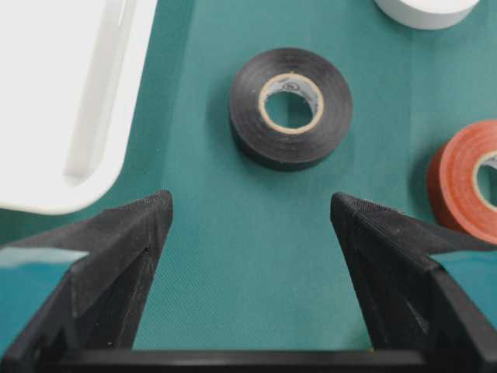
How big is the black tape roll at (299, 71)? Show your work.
True span: about 6.9 cm
Opposite edges: (229, 109), (351, 109)
Apparent span = 351 - 229 = 122 px
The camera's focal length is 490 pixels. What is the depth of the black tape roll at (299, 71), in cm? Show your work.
Depth = focal length * true span / apparent span = 490 * 6.9 / 122 = 27.7 cm
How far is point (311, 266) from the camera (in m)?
0.272
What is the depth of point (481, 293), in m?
0.085
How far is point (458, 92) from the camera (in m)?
0.306
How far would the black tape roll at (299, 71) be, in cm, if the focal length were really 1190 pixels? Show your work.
Depth = focal length * true span / apparent span = 1190 * 6.9 / 122 = 67.3 cm
